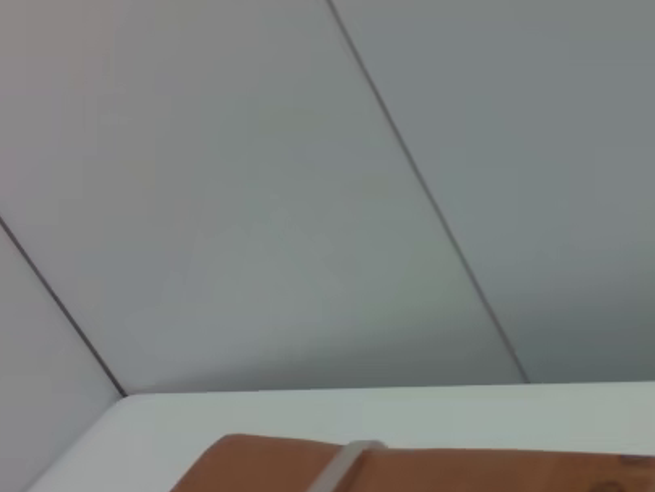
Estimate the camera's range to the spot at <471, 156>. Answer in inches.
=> 24
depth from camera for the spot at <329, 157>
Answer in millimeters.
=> 681
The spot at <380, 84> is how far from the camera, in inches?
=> 24
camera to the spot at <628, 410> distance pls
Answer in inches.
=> 21
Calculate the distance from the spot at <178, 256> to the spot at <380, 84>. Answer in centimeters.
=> 29
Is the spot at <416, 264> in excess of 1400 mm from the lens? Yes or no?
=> No.
